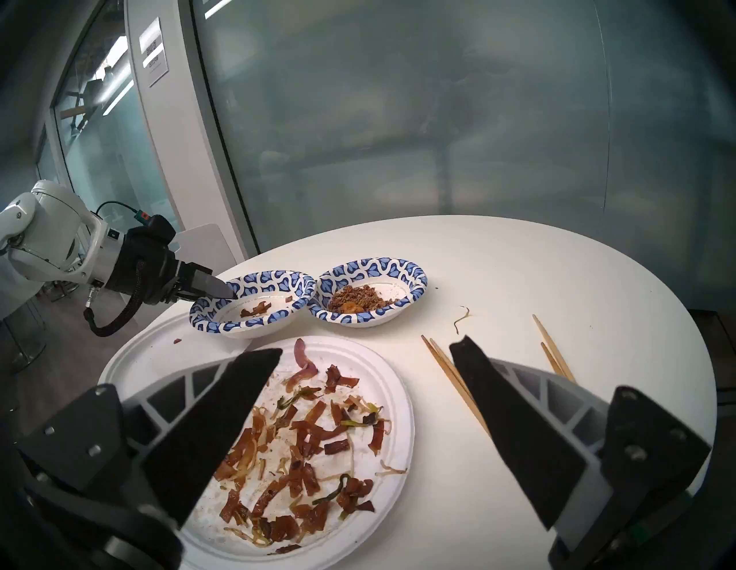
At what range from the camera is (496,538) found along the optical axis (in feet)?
0.495

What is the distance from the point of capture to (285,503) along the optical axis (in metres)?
0.195

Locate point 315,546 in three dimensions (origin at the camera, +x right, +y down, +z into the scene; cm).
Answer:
(-3.2, 17.5, 15.4)

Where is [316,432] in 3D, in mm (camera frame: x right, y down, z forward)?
(-44, 144, 250)

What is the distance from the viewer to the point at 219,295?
41.1cm

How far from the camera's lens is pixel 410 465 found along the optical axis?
0.213m

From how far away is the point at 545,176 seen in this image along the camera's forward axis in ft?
2.226

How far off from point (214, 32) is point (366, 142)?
0.797 m

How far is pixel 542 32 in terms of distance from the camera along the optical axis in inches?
19.96

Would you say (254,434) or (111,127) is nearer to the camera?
(254,434)

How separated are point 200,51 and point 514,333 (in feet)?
4.831

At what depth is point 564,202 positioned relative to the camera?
68.2 centimetres

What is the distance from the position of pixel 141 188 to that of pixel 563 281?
2.576m

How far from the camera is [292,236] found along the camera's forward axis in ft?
4.036

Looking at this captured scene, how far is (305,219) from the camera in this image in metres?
1.150

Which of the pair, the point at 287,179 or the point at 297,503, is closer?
the point at 297,503

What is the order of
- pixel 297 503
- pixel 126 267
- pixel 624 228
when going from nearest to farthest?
pixel 297 503
pixel 126 267
pixel 624 228

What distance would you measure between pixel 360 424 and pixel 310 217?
98.6 centimetres

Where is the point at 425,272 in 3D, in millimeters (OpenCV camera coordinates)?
(112, -12, 502)

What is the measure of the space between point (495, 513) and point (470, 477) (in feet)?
0.106

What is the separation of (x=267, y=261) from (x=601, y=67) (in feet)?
3.043

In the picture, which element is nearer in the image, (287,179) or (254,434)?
(254,434)

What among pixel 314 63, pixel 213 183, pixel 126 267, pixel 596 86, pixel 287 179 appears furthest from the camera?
pixel 213 183
